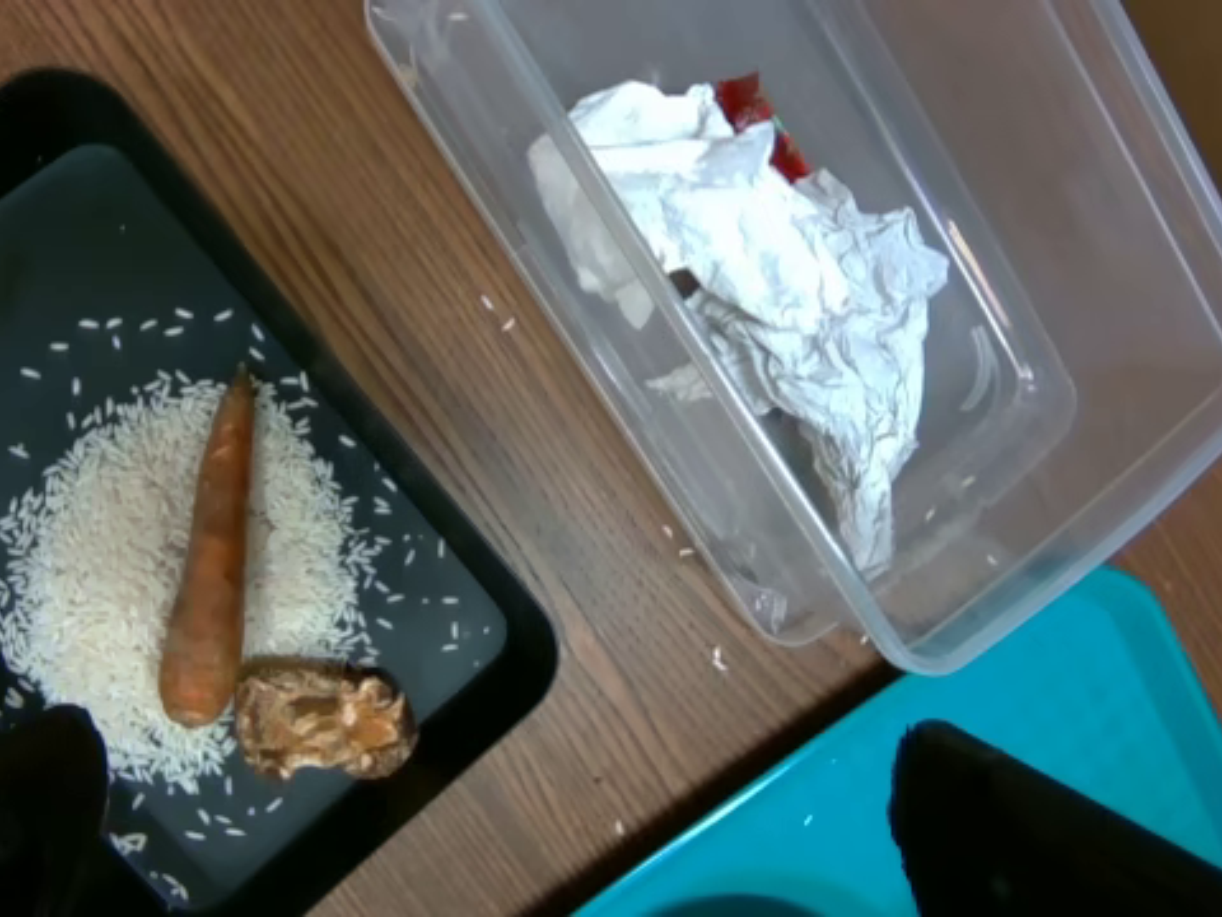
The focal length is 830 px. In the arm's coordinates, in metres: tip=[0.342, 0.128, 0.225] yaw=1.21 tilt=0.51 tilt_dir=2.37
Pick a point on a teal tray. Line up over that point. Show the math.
Teal tray: pixel (1085, 699)
Where the gripper would land: (365, 553)
Error right in the picture ≈ 0.338 m
Error up in the picture ≈ -0.071 m
Picture right, in the arm's axes = (cos(yaw), sin(yaw)) = (cos(1.21), sin(1.21)) = (0.353, 0.936)
Picture up, in the arm's axes = (-sin(yaw), cos(yaw)) = (-0.936, 0.353)
Move = error right × picture right + error up × picture up = 0.338 × (0.353, 0.936) + (-0.071) × (-0.936, 0.353) = (0.186, 0.291) m
Goal = tip + move = (0.342, 0.128) + (0.186, 0.291) = (0.528, 0.419) m
Length of the move = √(0.186² + 0.291²) = 0.345 m
Already lined up (within 0.02 m)? 0.345 ≥ 0.02, so no
